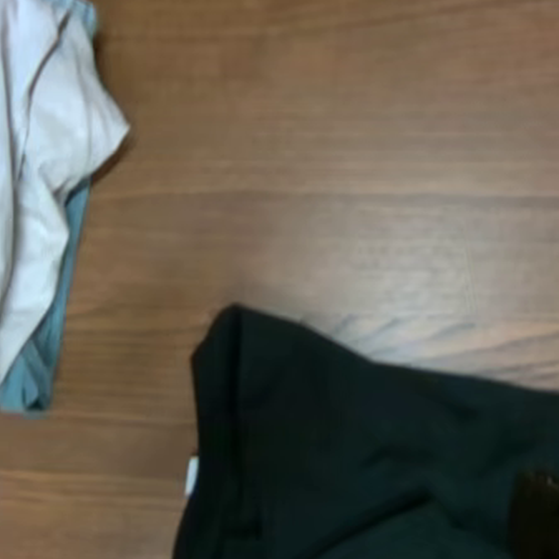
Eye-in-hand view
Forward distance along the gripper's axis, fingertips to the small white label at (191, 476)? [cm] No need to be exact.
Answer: 22 centimeters forward.
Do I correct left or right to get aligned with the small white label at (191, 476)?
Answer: Should be left.
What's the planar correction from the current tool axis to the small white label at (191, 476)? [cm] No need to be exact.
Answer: The gripper should go 4 centimeters left and 21 centimeters down.
